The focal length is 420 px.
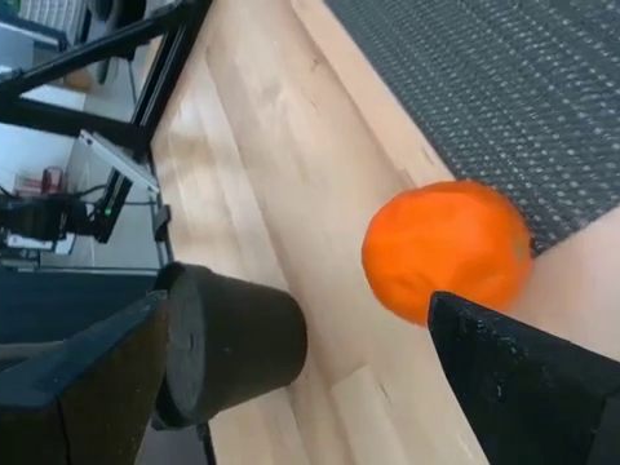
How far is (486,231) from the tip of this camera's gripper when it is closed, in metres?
0.100

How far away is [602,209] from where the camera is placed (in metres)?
0.195

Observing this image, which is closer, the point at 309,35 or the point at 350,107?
the point at 350,107

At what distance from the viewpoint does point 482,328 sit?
0.089m

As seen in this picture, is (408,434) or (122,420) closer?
(122,420)

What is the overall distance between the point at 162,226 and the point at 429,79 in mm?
429

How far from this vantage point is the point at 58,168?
445.2cm

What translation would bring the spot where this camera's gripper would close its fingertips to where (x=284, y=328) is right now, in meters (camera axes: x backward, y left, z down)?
(-0.207, 0.019, 0.054)

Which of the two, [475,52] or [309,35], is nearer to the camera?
[475,52]

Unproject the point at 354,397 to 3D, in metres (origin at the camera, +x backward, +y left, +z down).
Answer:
(-0.291, -0.030, 0.113)

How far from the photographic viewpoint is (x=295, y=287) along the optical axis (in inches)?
13.81

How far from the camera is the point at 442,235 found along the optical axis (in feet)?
0.596

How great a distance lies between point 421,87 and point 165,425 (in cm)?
29.3

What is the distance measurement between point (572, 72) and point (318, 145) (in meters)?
0.180

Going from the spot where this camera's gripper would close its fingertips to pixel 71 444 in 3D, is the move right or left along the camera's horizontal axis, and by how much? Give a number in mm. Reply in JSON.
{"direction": "left", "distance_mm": 34}

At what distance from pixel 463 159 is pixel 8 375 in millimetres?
238

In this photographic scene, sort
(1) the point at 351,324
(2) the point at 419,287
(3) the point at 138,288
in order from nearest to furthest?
(2) the point at 419,287
(1) the point at 351,324
(3) the point at 138,288

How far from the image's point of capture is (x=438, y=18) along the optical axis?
0.881 ft

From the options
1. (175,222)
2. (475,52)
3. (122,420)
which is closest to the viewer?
(122,420)

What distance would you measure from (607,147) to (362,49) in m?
0.181

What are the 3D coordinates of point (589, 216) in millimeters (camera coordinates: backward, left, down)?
(-198, -123, -7)

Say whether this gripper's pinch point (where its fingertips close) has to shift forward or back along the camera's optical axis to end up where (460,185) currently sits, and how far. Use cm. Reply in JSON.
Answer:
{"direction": "forward", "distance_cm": 8.7}

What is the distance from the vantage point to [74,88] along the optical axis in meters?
5.028

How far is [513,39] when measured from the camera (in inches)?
9.13

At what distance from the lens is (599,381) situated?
0.066 m

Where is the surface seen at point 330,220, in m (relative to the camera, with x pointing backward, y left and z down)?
(-0.326, -0.014, -0.009)
